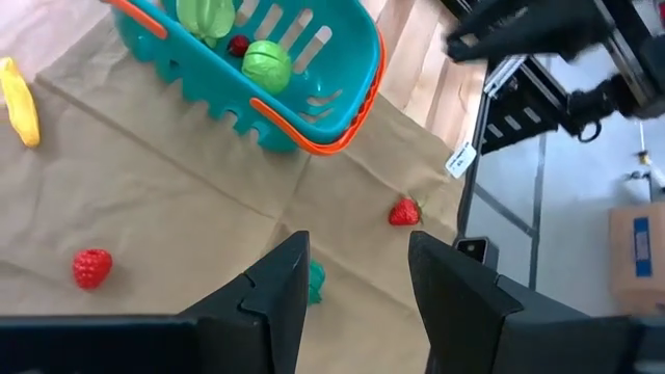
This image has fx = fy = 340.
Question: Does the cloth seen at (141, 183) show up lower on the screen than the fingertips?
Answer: No

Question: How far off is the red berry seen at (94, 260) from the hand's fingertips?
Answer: 21.7 cm

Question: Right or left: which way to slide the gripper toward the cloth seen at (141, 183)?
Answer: Left

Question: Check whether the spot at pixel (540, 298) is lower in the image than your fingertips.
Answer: Yes

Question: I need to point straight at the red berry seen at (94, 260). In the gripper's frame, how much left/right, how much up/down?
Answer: Left: 17.7 cm, down: 6.9 cm

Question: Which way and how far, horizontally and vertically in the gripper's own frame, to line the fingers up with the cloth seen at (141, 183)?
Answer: Left: 16.8 cm, down: 3.2 cm

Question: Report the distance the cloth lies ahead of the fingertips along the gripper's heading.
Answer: 16.1 cm

